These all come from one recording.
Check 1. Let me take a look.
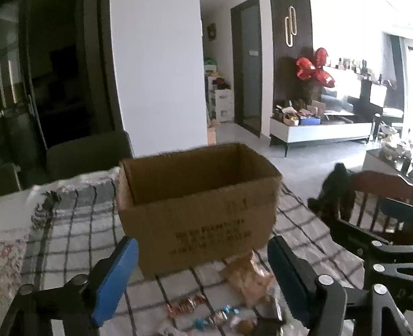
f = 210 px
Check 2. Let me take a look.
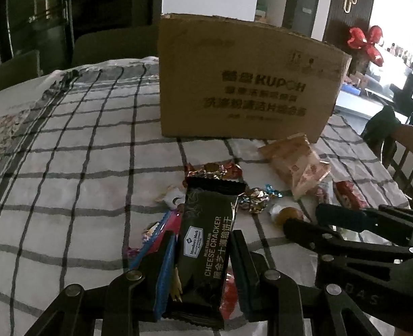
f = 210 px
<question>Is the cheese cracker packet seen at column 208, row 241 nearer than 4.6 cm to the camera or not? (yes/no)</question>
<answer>No.</answer>
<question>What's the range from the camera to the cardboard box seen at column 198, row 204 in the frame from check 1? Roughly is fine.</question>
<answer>26 cm.</answer>
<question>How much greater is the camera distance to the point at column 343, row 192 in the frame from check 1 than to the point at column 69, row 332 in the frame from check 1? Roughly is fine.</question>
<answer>43 cm.</answer>
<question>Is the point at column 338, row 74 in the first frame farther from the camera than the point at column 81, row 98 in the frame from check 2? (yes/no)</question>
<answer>Yes.</answer>
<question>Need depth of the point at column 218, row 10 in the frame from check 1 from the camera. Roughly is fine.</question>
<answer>314 cm.</answer>
